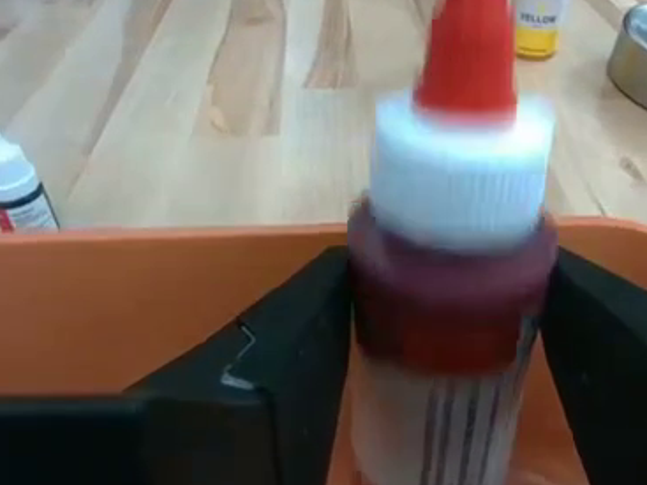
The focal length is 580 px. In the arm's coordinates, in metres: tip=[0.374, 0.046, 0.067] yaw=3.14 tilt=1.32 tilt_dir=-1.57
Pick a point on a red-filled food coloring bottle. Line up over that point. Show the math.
Red-filled food coloring bottle: at (453, 246)
Where the gripper would land: (456, 276)
Error right in the picture ~ -0.002 m
Error up in the picture ~ -0.016 m (as if seen from straight overhead; perspective puts the point's pixel above the landing spot)
Picture right, in the arm's axes = (cos(yaw), sin(yaw)) = (cos(3.14), sin(3.14)) = (-1.000, 0.002)
Picture up, in the arm's axes = (-sin(yaw), cos(yaw)) = (-0.002, -1.000)
Move = error right * picture right + error up * picture up = -0.002 * (-1.000, 0.002) + (-0.016) * (-0.002, -1.000) = (0.002, 0.016) m
Target = tip + move = (0.374, 0.046) + (0.002, 0.016) = (0.376, 0.062) m
Length of the move = sqrt(0.002**2 + 0.016**2) = 0.016 m
Lined up before the move (within 0.02 m)? 0.016 < 0.02, so yes
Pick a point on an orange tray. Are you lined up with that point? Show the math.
Orange tray: at (69, 314)
Where the gripper would land: (456, 276)
Error right in the picture ~ -0.076 m
Error up in the picture ~ -0.002 m
Picture right, in the arm's axes = (cos(yaw), sin(yaw)) = (cos(3.14), sin(3.14)) = (-1.000, 0.002)
Picture up, in the arm's axes = (-sin(yaw), cos(yaw)) = (-0.002, -1.000)
Move = error right * picture right + error up * picture up = -0.076 * (-1.000, 0.002) + (-0.002) * (-0.002, -1.000) = (0.076, 0.002) m
Target = tip + move = (0.374, 0.046) + (0.076, 0.002) = (0.450, 0.048) m
Length of the move = sqrt(0.076**2 + 0.002**2) = 0.076 m
Lined up (within 0.02 m)? 0.076 >= 0.02, so no
